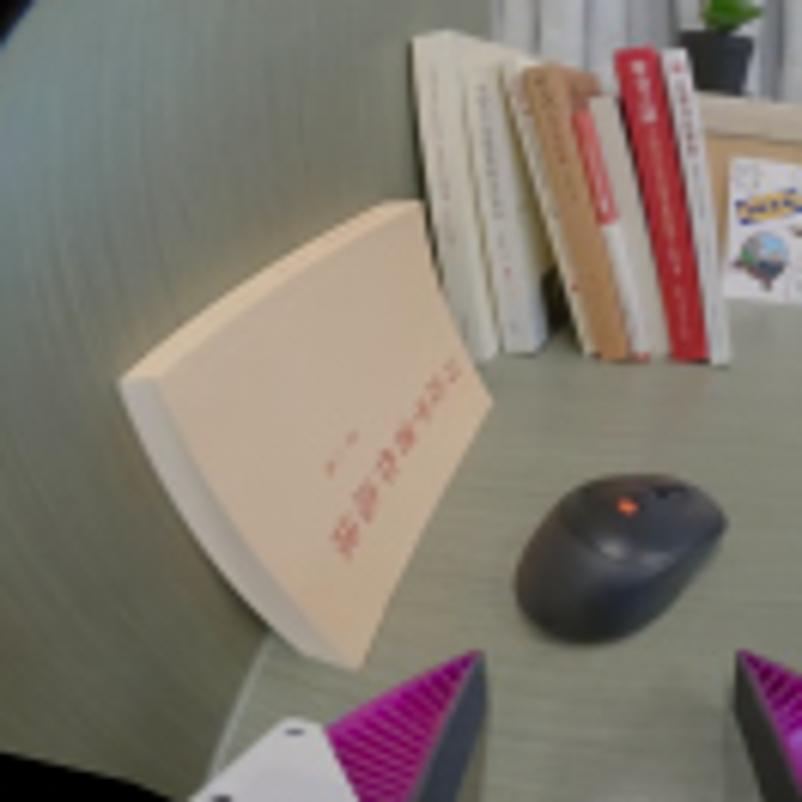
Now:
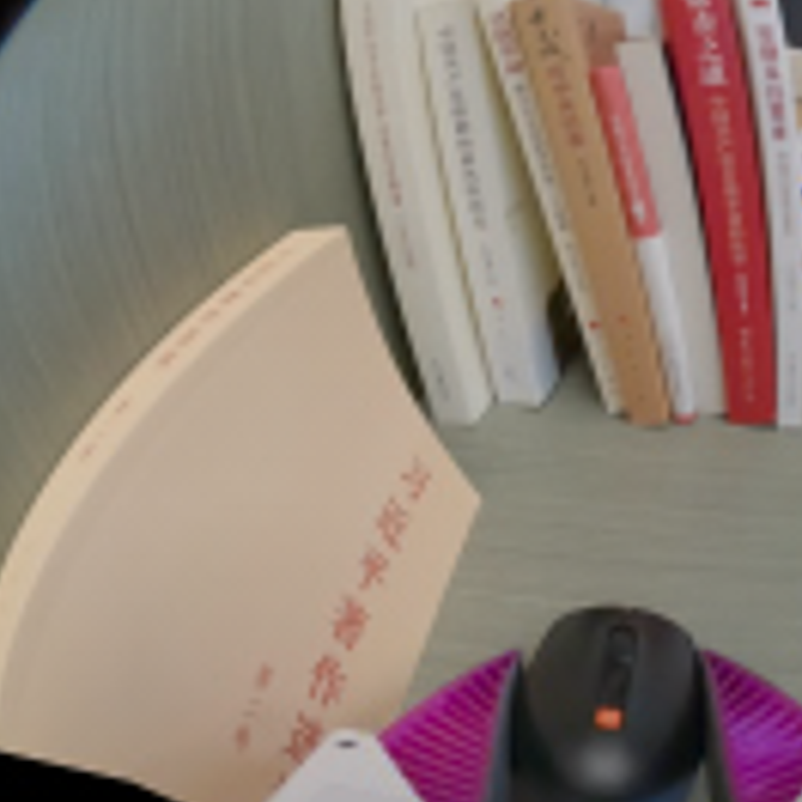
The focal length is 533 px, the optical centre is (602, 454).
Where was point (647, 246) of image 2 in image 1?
[609, 230]
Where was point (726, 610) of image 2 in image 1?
[665, 459]
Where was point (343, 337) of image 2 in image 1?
[416, 266]
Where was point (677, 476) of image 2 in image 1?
[633, 390]
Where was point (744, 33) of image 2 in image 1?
[668, 88]
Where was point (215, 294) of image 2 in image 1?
[344, 225]
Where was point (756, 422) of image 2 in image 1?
[693, 359]
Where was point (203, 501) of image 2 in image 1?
[340, 319]
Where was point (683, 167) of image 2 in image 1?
[632, 177]
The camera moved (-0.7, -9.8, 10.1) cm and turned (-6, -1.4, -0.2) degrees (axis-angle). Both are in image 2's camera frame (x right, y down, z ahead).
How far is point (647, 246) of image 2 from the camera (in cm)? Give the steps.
Same point in image 1: (609, 230)
Lens distortion: too large to triangulate
Depth ≈ 23.4 cm
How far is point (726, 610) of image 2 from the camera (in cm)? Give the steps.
Same point in image 1: (665, 459)
Lens distortion: too large to triangulate
Depth ≈ 21.9 cm
